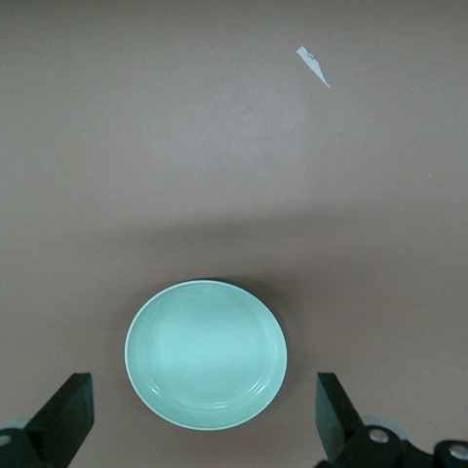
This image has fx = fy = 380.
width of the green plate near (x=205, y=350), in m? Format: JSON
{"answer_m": 0.19}
